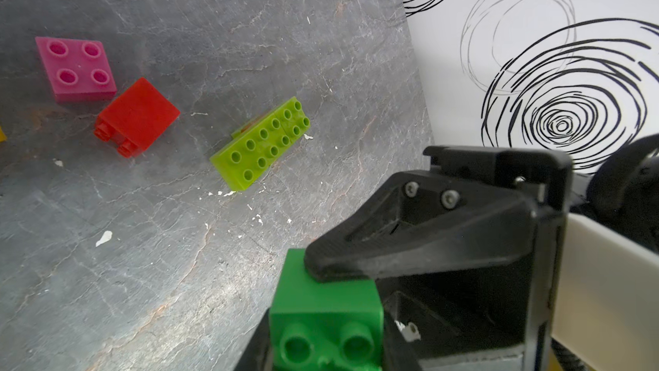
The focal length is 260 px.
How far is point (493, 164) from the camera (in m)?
0.123
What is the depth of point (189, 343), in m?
0.218
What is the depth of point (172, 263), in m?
0.214
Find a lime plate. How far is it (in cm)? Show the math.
Position in the image: (260, 143)
Edges: (246, 126), (278, 158)
Span in pixels = √((278 - 246)² + (158 - 126)²) = 45 px
Real span ≈ 3.5 cm
Distance from the camera = focal length · real span / span in pixels = 260 · 3.5 / 45 = 20.2 cm
